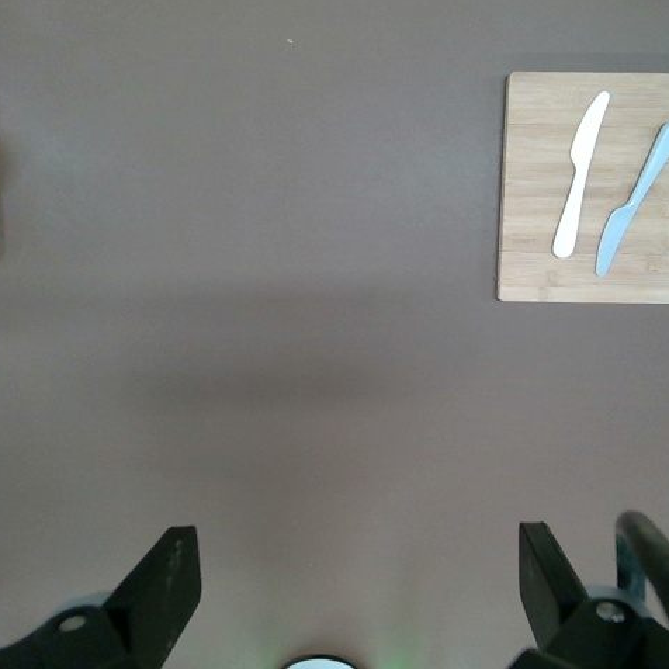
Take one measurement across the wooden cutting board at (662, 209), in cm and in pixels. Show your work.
True span ~ 23.7 cm
Edges: (661, 302), (664, 75)
Apparent span = sqrt((664 - 661)**2 + (302 - 75)**2) = 227 px
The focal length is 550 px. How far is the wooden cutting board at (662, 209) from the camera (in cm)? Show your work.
Depth = focal length * true span / apparent span = 550 * 23.7 / 227 = 57.4 cm
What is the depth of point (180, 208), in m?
0.60
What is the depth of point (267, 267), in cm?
60.9
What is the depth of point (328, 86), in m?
0.57
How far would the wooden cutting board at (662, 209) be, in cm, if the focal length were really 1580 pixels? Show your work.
Depth = focal length * true span / apparent span = 1580 * 23.7 / 227 = 165.0 cm
